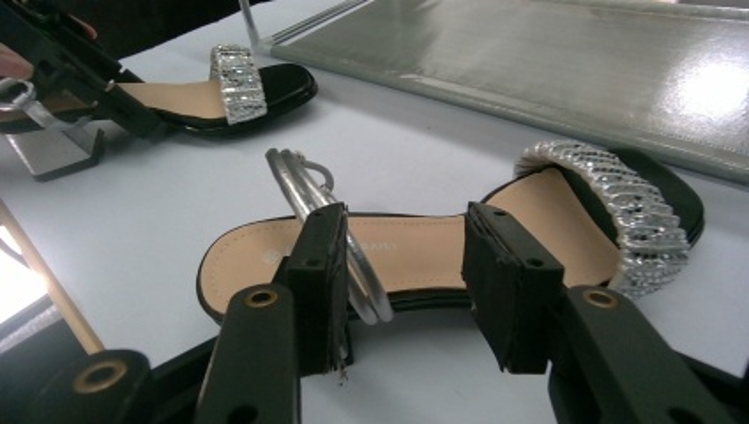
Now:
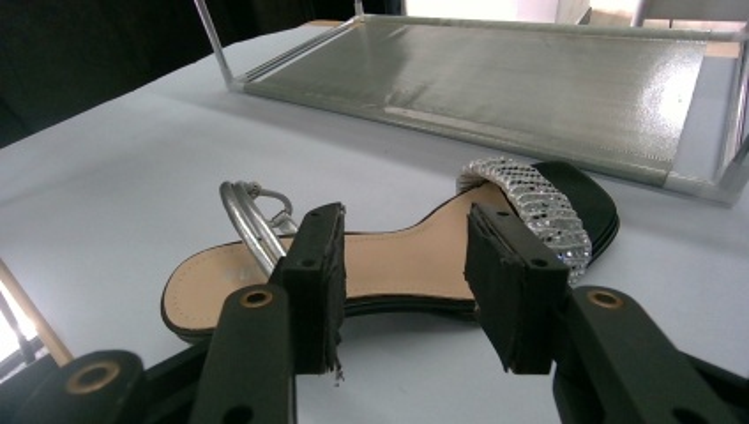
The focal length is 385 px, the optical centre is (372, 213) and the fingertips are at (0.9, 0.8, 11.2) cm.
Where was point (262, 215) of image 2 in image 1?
[317, 186]
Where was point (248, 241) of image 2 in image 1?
[301, 215]
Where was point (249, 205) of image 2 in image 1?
[304, 176]
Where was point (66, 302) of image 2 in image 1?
[85, 271]
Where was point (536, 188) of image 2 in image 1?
[623, 177]
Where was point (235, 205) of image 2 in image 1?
[288, 177]
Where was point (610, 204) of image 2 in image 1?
[696, 201]
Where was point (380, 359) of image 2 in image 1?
[428, 354]
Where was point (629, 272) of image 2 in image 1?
[716, 280]
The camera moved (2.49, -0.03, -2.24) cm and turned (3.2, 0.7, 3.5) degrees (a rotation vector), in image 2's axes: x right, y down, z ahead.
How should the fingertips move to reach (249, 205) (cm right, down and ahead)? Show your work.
Match in image 1: (304, 176)
Lens distortion: small
Without the rotation = (304, 176) rotated by (-3.2, -0.7, -3.5) degrees = (298, 202)
Shift in x = 298 - 249 = 49 px
Pixels from centre = 298 - 372 = -74 px
Depth = (focal length * move right - pixels from centre * move ahead) / shift = (385 * 2.49 - (-74) * (-2.24)) / 49 = (958.65 - 165.76) / 49 = 792.89 / 49 = 16.2 cm
Right of the camera = (x - centre x) * depth / focal length = (249 - 372) * 16.2 / 385 = -5.2 cm
Down from the camera = (y - centre y) * depth / focal length = (205 - 213) * 16.2 / 385 = -0.3 cm
From the fingertips = (right, down, depth) - fingertips = (-5.2, -0.3, 16.2) - (0.9, 0.8, 11.2) = (-6.1, -1.1, 5.0) cm
Between the fingers? no
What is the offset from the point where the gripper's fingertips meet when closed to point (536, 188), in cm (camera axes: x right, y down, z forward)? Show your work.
Match in image 1: (623, 177)
Lens distortion: small
Without the rotation = (623, 177) rotated by (-3.2, -0.7, -3.5) degrees = (613, 184)
Shift in x = 613 - 536 = 77 px
Pixels from centre = 613 - 372 = 241 px
Depth = (focal length * move right - pixels from centre * move ahead) / shift = (385 * 2.49 - 241 * (-2.24)) / 77 = (958.65 - (-539.84)) / 77 = 1498.49 / 77 = 19.5 cm
Right of the camera = (x - centre x) * depth / focal length = (536 - 372) * 19.5 / 385 = 8.3 cm
Down from the camera = (y - centre y) * depth / focal length = (188 - 213) * 19.5 / 385 = -1.3 cm
From the fingertips = (right, down, depth) - fingertips = (8.3, -1.3, 19.5) - (0.9, 0.8, 11.2) = (7.4, -2.1, 8.3) cm
Between the fingers? no
